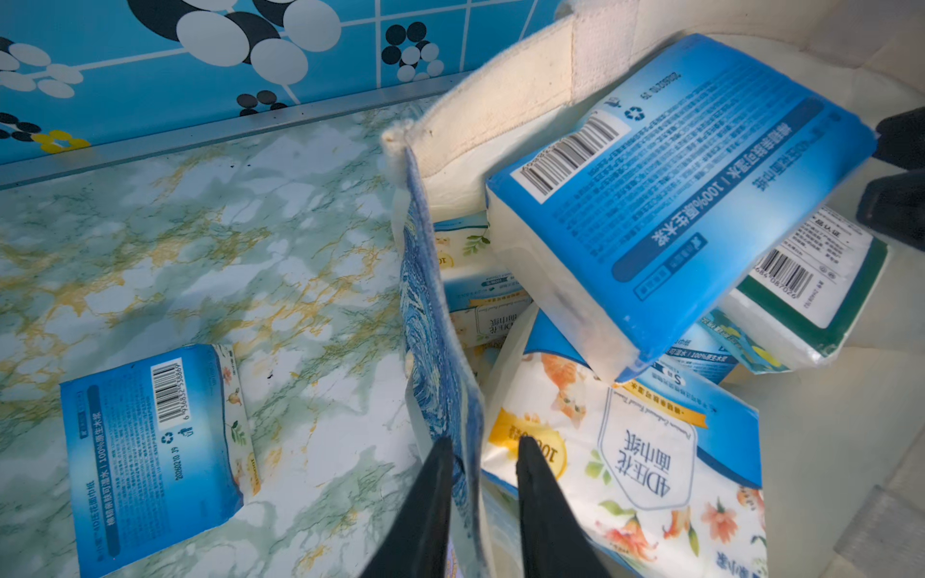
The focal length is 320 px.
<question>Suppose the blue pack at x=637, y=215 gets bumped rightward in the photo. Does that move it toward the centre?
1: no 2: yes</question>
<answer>1</answer>
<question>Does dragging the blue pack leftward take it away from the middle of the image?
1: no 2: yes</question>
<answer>1</answer>
